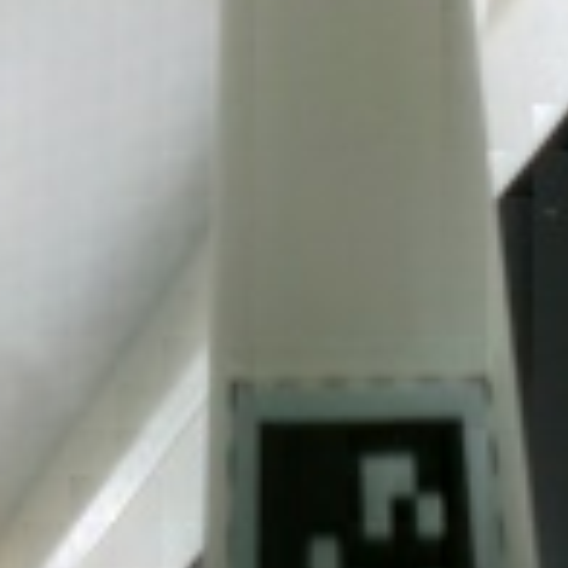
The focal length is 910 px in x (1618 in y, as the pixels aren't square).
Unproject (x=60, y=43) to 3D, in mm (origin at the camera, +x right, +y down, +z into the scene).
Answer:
(-50, -30, 211)

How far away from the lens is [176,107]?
21.7 cm

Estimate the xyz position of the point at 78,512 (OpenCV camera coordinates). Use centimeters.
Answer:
(-5.4, 3.4, 23.9)

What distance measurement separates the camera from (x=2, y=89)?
21.6 cm

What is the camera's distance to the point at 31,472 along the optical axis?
0.879 feet

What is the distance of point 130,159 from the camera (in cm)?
22.3

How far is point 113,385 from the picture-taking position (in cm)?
24.6

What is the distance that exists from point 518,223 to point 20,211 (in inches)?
4.95

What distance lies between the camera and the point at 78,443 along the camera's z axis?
0.25 metres

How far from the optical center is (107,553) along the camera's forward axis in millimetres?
243

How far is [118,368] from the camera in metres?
0.25

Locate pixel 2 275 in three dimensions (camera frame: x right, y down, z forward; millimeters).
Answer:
(-72, -1, 238)

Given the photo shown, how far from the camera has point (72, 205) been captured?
0.23 m

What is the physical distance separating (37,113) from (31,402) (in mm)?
58

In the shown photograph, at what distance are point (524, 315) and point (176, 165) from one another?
97 millimetres
